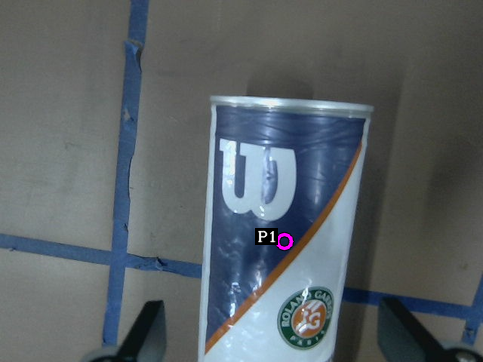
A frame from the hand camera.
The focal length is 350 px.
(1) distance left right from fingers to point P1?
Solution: 0.005 m to the right
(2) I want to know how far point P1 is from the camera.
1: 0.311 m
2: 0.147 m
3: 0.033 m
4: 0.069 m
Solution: 2: 0.147 m
